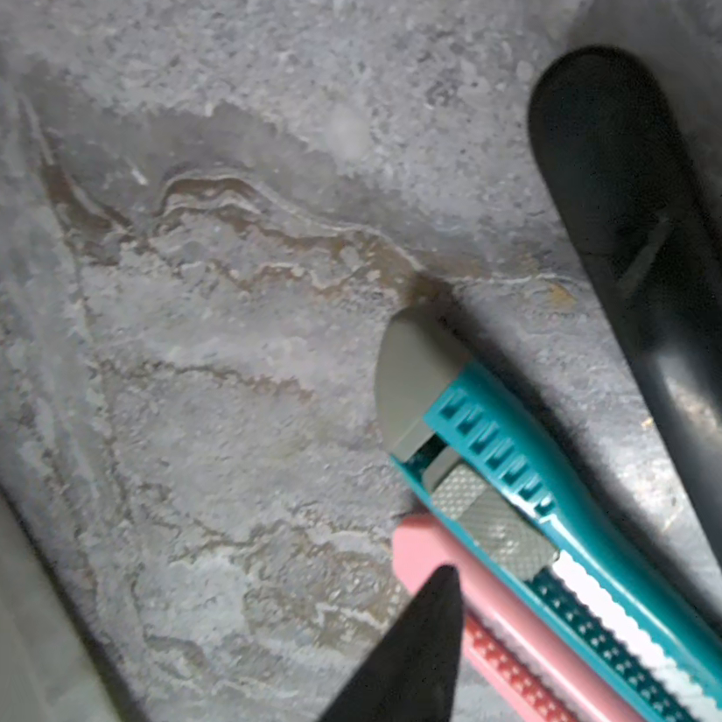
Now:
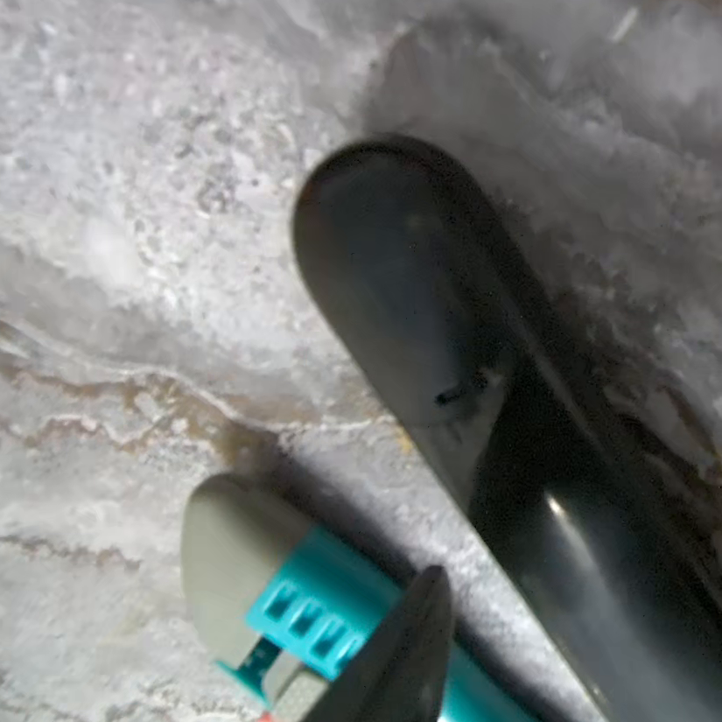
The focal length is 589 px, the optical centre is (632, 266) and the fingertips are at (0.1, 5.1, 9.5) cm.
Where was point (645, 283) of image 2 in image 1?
out of view
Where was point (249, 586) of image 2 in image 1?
[431, 391]
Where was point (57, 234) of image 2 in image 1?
[307, 116]
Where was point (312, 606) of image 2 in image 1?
[475, 411]
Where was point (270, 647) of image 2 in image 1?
[437, 443]
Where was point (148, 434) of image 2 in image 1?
[345, 281]
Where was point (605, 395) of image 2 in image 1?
out of view
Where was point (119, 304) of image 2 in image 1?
[345, 173]
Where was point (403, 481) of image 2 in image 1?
[548, 329]
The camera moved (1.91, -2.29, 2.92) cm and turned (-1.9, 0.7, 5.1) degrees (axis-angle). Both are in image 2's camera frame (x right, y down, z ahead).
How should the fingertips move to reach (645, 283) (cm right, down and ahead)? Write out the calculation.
In image 1: out of view, so can't triangulate
Depth ≈ 7.8 cm
Right of the camera = (x − centre x) × depth / focal length = (645 − 632) × 7.8 / 589 = 0.2 cm
Down from the camera = (y − centre y) × depth / focal length = (283 − 266) × 7.8 / 589 = 0.2 cm
Offset = (right, down, depth) − fingertips = (0.2, 0.2, 7.8) − (0.1, 5.1, 9.5) = (0.1, -4.9, -1.7) cm
Would closing now pinch that exact spot? no
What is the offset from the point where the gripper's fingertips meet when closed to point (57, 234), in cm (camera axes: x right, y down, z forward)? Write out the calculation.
In image 1: (307, 116)
Lens distortion: small
Corrected for the turn = (307, 116) rotated by (1.9, -0.7, -5.1) degrees = (282, 124)
Disparity in x = 282 − 57 = 225 px
Pixels from centre = 282 − 632 = -350 px
Depth = (focal length × move right − pixels from centre × move ahead) / disparity = (589 × 1.91 − (-350) × 2.92) / 225 = (1124.99 − (-1022)) / 225 = 2146.99 / 225 = 9.5 cm
Right of the camera = (x − centre x) × depth / focal length = (57 − 632) × 9.5 / 589 = -9.3 cm
Down from the camera = (y − centre y) × depth / focal length = (234 − 266) × 9.5 / 589 = -0.5 cm
Offset = (right, down, depth) − fingertips = (-9.3, -0.5, 9.5) − (0.1, 5.1, 9.5) = (-9.4, -5.6, 0.0) cm
Would closing now pinch that exact spot? no
